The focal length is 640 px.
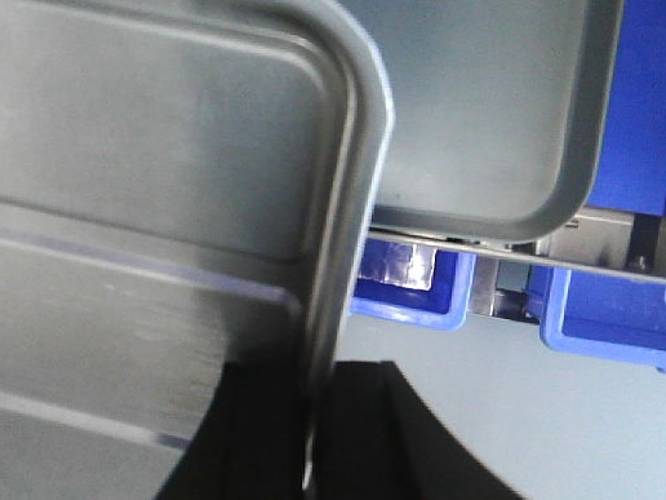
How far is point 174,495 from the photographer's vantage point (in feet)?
0.25

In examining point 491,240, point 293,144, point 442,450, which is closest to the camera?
point 442,450

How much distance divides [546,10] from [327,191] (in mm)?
209

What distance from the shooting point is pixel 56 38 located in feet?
0.42

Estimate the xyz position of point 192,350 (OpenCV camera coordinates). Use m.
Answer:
(-0.029, 0.021, 0.134)

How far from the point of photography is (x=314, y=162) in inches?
4.84

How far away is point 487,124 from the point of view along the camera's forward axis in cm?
28.8

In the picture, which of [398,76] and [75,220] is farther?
[398,76]

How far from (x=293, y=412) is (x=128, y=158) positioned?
0.07 meters

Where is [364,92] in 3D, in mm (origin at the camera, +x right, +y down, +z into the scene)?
(6, -28, 111)

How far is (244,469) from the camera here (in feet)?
0.27

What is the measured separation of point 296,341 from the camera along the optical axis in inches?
4.76

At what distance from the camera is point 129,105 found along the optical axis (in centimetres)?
12.8

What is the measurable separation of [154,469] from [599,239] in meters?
0.26

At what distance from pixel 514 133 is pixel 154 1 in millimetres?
203

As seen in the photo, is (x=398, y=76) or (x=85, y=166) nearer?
(x=85, y=166)

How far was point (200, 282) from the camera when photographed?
0.430 ft

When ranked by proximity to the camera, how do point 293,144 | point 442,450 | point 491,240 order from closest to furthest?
point 442,450
point 293,144
point 491,240

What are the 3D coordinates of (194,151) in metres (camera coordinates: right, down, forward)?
(-0.028, -0.020, 0.127)

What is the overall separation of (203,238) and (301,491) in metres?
0.06

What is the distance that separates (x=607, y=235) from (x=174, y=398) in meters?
0.26

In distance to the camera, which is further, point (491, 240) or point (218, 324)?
point (491, 240)

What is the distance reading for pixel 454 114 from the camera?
28.8 cm
